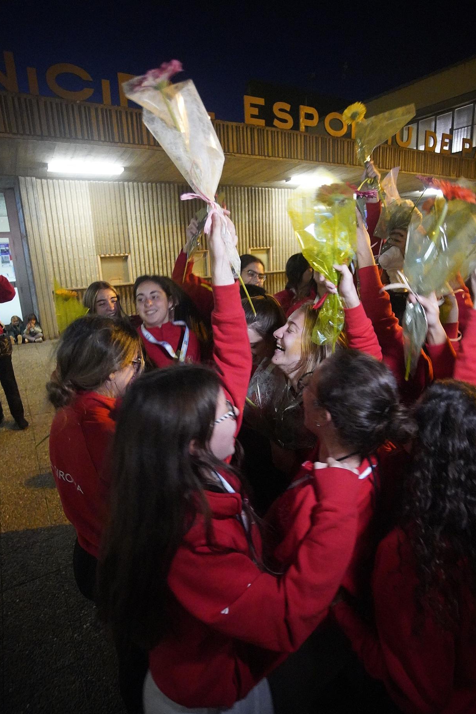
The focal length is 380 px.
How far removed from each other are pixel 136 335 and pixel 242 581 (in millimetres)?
1199

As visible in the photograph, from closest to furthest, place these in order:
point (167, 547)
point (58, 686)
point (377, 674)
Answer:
point (167, 547) → point (377, 674) → point (58, 686)

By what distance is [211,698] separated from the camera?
0.99 m

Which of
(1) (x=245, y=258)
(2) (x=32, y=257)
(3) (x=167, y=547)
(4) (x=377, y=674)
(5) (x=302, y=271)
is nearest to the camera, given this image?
(3) (x=167, y=547)

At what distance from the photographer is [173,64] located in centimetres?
122

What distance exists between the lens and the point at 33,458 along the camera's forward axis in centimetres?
397

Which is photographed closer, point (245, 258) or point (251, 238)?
point (245, 258)

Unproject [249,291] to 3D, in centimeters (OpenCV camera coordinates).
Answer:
(9, -47, 271)

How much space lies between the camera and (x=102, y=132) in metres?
6.07

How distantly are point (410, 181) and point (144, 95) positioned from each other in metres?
11.1

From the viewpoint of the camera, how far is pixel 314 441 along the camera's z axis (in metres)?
1.72

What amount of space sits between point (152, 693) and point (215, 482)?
2.12ft

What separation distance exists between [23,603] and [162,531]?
2.14m

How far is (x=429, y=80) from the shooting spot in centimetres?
1507

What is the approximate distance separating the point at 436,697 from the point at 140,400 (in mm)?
1068

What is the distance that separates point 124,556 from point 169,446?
0.29m

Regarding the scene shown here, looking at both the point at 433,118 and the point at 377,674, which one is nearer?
the point at 377,674

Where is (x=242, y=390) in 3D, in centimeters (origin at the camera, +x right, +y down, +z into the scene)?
(2, 14, 153)

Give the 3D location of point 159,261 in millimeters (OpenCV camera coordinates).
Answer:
(-2026, -2481, 9794)

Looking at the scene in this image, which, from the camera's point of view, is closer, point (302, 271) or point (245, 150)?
point (302, 271)

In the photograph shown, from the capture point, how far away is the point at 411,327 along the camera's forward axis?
4.96 feet

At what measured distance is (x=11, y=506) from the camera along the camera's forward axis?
10.7 feet

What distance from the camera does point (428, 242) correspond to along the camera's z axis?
146 cm
